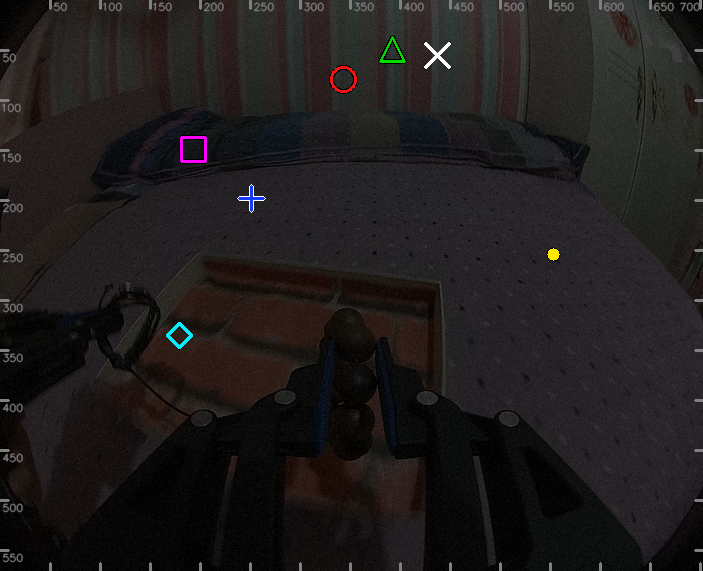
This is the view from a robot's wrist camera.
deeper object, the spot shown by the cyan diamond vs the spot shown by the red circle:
the spot shown by the red circle
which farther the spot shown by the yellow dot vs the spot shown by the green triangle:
the spot shown by the green triangle
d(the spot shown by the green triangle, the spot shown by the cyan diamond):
60.8 inches
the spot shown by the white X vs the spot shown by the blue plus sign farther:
the spot shown by the white X
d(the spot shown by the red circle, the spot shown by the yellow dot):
53.2 inches
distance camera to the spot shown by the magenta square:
33.6 inches
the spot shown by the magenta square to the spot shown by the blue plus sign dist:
22.0 inches
